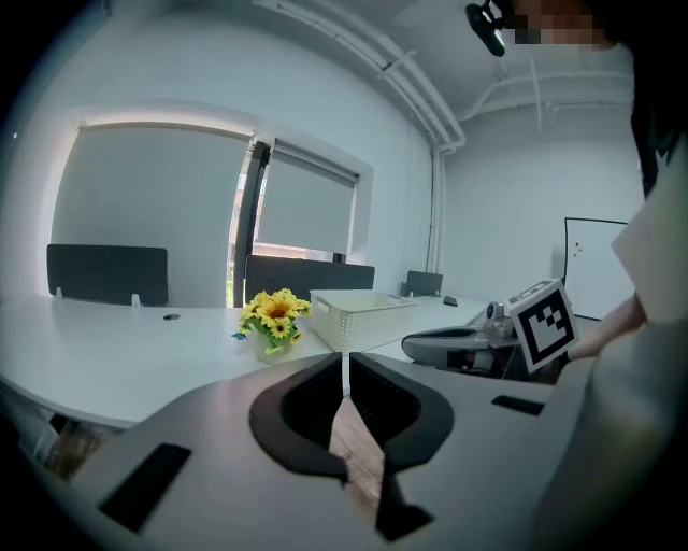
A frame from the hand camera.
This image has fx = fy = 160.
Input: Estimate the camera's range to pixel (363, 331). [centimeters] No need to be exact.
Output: 45cm
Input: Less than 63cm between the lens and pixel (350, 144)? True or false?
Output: False
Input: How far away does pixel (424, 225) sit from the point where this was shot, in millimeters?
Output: 1666mm
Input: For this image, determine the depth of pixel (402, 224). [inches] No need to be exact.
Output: 55in
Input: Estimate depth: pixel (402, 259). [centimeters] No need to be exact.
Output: 146cm
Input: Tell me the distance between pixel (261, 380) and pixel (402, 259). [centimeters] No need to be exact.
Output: 152cm
